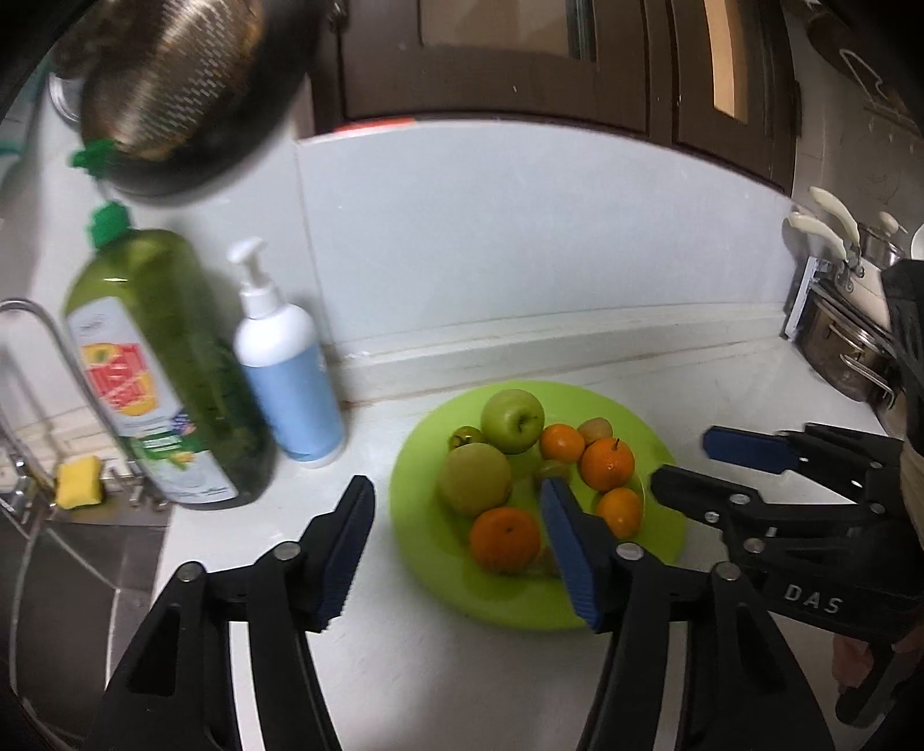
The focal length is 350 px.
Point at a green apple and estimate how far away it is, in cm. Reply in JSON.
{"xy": [511, 415], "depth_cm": 25.7}
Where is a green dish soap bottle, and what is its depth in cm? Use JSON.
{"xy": [168, 382], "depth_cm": 16.4}
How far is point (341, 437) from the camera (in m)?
0.285
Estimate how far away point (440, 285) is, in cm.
30.4
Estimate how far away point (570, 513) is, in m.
0.095
